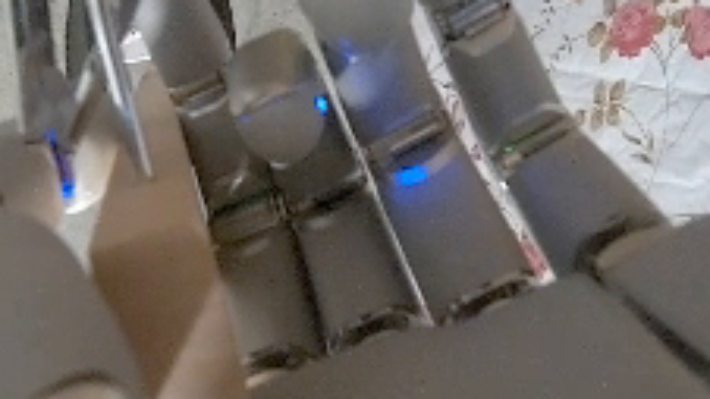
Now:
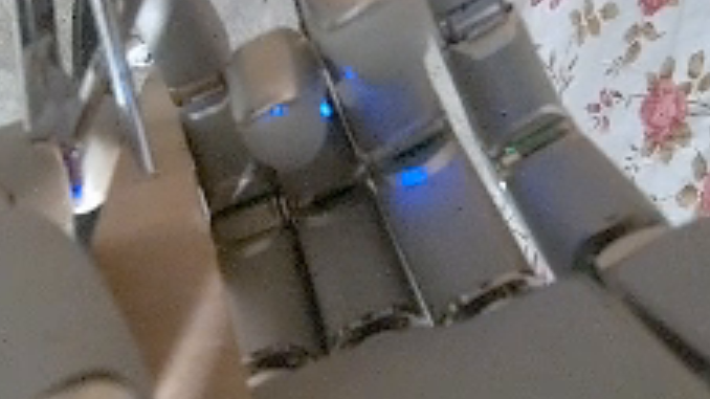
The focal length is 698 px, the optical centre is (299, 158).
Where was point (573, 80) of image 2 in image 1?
out of view
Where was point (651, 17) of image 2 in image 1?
out of view
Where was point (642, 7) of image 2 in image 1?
out of view
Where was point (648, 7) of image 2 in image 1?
out of view
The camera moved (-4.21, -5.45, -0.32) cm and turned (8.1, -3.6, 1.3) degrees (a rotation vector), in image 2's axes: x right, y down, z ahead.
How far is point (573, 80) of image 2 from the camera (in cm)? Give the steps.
Match in image 1: out of view, so can't triangulate
Estimated depth ≈ 81.0 cm
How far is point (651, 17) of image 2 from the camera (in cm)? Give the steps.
Match in image 1: out of view, so can't triangulate
Estimated depth ≈ 71.4 cm
